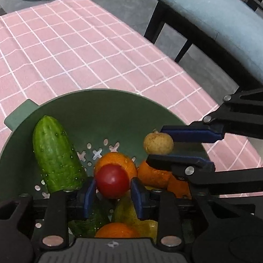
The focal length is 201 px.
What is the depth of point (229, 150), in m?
0.312
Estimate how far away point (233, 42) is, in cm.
39.6
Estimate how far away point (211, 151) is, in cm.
30.0
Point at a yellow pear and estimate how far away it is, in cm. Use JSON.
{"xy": [128, 215], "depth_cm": 16.5}
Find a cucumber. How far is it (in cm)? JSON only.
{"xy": [58, 157], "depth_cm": 15.9}
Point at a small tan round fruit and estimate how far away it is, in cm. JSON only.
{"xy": [158, 142], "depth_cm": 17.1}
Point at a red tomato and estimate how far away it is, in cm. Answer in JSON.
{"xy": [113, 180], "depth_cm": 14.8}
